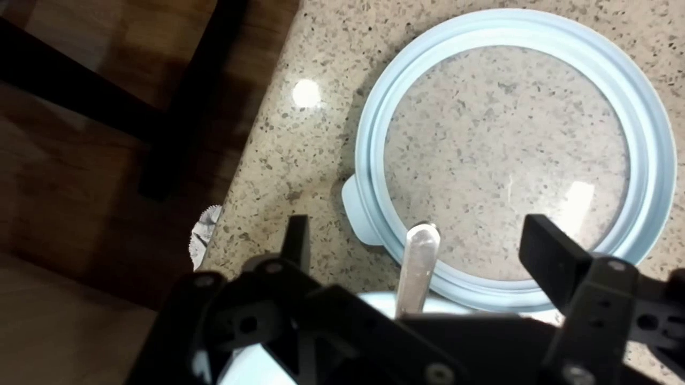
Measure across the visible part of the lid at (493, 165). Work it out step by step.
Real size: about 15.3 cm
Edges: (396, 211), (612, 109)
Size in the image = sqrt((612 - 396)^2 + (211 - 109)^2) = 239 px
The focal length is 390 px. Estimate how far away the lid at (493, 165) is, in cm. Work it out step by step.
Depth = focal length * real size / size in the image = 390 * 15.3 / 239 = 25.0 cm
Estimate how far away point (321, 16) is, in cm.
27.4
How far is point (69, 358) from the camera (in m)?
0.66
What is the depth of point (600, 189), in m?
0.25
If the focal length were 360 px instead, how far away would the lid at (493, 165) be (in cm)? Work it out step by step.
Depth = focal length * real size / size in the image = 360 * 15.3 / 239 = 23.0 cm
